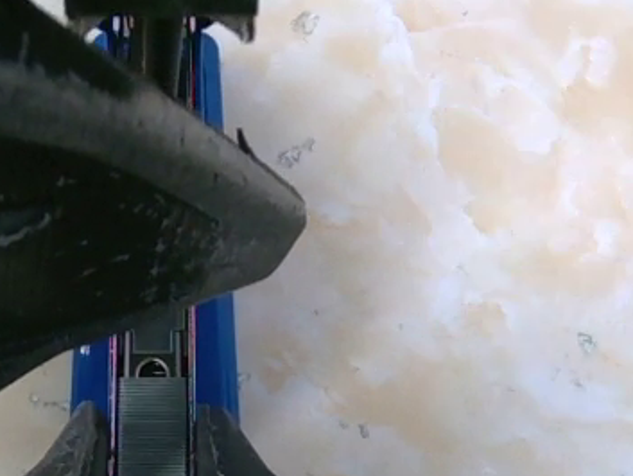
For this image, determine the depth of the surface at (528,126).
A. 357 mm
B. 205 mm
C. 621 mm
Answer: B
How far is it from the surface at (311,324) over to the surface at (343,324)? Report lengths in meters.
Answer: 0.007 m
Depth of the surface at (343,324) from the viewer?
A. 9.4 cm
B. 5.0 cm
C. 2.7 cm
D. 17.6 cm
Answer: D
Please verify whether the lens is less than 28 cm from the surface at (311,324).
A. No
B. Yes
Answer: B
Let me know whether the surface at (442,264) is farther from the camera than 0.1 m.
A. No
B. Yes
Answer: B
